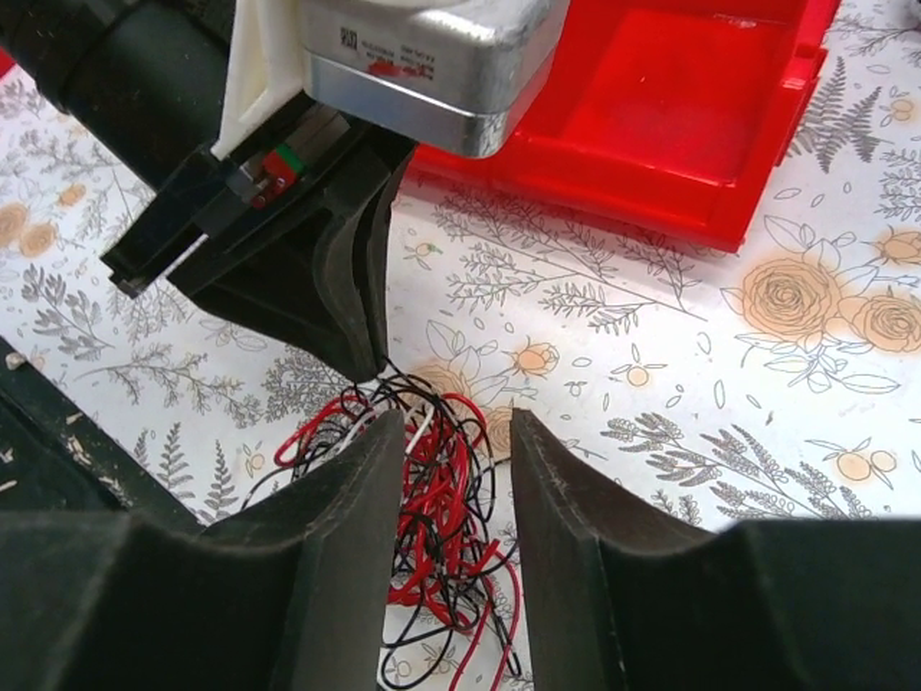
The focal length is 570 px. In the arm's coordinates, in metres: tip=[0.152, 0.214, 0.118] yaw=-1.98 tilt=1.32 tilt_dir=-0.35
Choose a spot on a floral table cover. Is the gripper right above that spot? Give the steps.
Floral table cover: pixel (740, 385)
Spot straight below the gripper: (516, 500)
Error right in the image ≈ 0.100 m
Error up in the image ≈ 0.044 m
Image right, in the arm's axes = (cos(yaw), sin(yaw)) = (cos(-1.98), sin(-1.98)) = (-0.398, -0.917)
Image up, in the arm's axes = (-sin(yaw), cos(yaw)) = (0.917, -0.398)
Move = error right × image right + error up × image up = 0.100 × (-0.398, -0.917) + 0.044 × (0.917, -0.398) = (0.001, -0.109) m
Goal = tip + move = (0.152, 0.214) + (0.001, -0.109) = (0.153, 0.105) m
Length of the move = √(0.001² + (-0.109)²) = 0.109 m
Lined up (within 0.02 m)? 0.109 ≥ 0.02, so no
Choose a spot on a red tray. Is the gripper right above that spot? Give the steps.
Red tray: pixel (659, 123)
Spot straight below the gripper: (516, 500)
Error right in the image ≈ 0.088 m
Error up in the image ≈ 0.197 m
Image right, in the arm's axes = (cos(yaw), sin(yaw)) = (cos(-1.98), sin(-1.98)) = (-0.398, -0.917)
Image up, in the arm's axes = (-sin(yaw), cos(yaw)) = (0.917, -0.398)
Move = error right × image right + error up × image up = 0.088 × (-0.398, -0.917) + 0.197 × (0.917, -0.398) = (0.146, -0.159) m
Goal = tip + move = (0.152, 0.214) + (0.146, -0.159) = (0.298, 0.055) m
Length of the move = √(0.146² + (-0.159)²) = 0.216 m
Lined up (within 0.02 m)? 0.216 ≥ 0.02, so no
